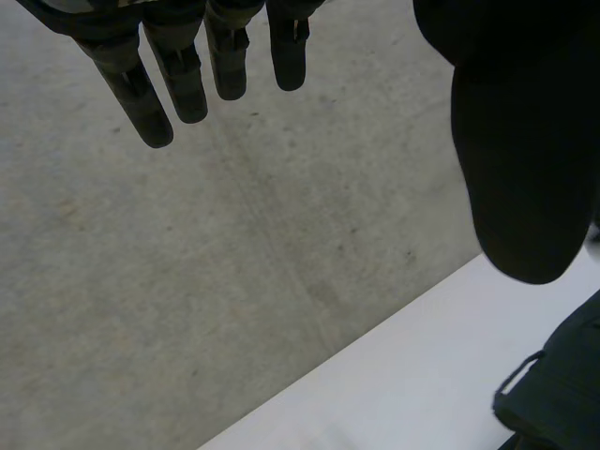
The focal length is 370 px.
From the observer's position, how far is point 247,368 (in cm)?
58.8

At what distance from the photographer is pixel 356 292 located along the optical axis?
2.128ft

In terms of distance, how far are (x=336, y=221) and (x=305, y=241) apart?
67 millimetres

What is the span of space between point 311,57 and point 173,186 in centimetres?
33.7

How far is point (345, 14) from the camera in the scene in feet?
2.259

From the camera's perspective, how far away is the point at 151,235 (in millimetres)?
564

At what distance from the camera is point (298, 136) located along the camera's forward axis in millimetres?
641

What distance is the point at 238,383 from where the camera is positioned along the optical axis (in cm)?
58.2

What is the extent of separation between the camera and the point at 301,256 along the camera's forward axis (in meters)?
0.626

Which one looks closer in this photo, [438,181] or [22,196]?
[22,196]

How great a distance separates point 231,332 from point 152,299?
0.131 m

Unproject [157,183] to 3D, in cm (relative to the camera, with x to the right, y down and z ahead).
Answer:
(-22.4, -7.0, 57.2)

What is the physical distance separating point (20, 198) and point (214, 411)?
42.4 cm

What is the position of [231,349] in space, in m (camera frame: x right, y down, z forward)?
(-0.111, 0.192, 0.583)

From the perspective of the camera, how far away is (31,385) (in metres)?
0.506
